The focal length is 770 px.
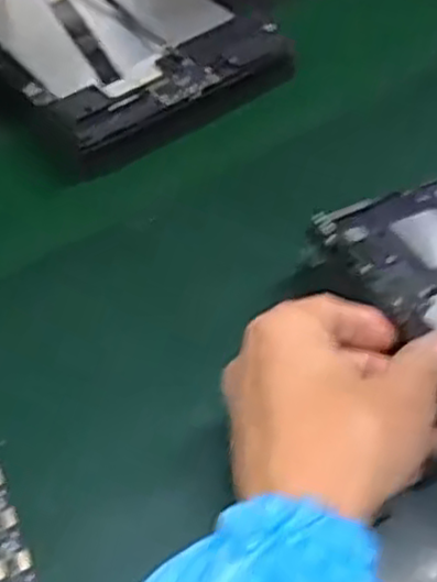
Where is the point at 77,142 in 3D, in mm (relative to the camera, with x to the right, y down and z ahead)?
(-80, -82, 439)

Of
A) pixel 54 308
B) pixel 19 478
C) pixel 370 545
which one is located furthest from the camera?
pixel 54 308

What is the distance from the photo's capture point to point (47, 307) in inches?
14.90

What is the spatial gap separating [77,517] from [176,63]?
0.921ft

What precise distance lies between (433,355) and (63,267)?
19.3 cm

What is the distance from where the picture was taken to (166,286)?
39.1cm

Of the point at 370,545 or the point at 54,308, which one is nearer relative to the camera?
the point at 370,545

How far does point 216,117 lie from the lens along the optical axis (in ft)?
1.53

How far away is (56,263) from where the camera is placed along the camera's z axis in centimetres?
39.8

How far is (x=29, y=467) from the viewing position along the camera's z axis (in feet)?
1.06

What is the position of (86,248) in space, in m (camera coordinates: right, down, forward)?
(-0.070, -0.022, 0.406)

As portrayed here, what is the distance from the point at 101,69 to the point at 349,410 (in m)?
0.30

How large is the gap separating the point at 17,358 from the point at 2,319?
0.082ft

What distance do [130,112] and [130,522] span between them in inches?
9.47

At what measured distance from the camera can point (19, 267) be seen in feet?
1.30

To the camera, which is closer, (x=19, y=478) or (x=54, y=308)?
(x=19, y=478)

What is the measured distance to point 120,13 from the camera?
1.640 ft

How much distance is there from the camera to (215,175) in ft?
1.49

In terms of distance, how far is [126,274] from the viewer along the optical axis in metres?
0.39

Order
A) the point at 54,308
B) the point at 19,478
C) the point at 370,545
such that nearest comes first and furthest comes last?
the point at 370,545, the point at 19,478, the point at 54,308

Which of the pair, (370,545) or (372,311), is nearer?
(370,545)

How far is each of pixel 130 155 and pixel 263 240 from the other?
0.09 m

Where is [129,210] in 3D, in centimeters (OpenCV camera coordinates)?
(-4.9, -4.3, 42.4)
